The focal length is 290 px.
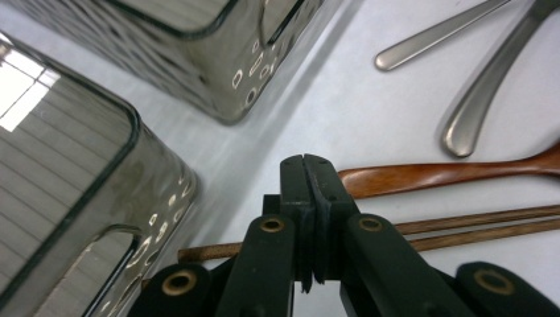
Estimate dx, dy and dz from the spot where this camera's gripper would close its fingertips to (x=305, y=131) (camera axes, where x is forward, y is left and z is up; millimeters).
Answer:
(52, -5, 23)

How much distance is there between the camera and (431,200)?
15.2 cm

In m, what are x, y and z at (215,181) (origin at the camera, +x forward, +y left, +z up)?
(0.158, 0.035, -0.013)

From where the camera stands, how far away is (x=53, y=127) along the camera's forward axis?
16.7cm

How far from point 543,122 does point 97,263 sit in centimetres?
23.8

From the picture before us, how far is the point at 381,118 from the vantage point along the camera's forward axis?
0.167m

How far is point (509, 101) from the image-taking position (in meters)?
0.169

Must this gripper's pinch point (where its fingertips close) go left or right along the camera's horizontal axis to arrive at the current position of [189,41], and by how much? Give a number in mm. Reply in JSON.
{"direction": "left", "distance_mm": 39}

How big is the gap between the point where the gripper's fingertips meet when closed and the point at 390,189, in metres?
0.058

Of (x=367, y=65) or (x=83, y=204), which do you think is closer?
(x=83, y=204)

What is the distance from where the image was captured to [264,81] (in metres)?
0.164

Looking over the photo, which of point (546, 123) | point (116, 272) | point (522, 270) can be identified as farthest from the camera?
point (546, 123)

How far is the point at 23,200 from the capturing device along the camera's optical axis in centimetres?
15.5

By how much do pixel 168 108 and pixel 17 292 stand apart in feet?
0.388

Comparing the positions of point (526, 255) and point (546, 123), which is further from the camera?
point (546, 123)

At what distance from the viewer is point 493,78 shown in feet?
0.559

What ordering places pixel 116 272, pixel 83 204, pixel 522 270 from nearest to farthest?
1. pixel 83 204
2. pixel 116 272
3. pixel 522 270

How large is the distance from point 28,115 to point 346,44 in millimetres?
199

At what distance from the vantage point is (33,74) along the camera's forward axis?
7.01 inches

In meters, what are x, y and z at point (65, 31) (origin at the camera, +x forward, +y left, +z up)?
(0.172, 0.130, 0.077)

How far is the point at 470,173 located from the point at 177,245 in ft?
0.517

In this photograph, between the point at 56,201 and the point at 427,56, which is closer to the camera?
the point at 56,201

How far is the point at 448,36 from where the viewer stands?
182 mm

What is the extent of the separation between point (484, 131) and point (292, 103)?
0.111 meters

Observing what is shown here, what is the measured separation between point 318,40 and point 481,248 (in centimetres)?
15.0

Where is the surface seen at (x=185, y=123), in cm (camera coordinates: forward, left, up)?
(16.9, 5.6, 2.1)

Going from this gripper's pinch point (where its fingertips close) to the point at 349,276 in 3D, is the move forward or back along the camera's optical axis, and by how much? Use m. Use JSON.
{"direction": "back", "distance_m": 0.045}
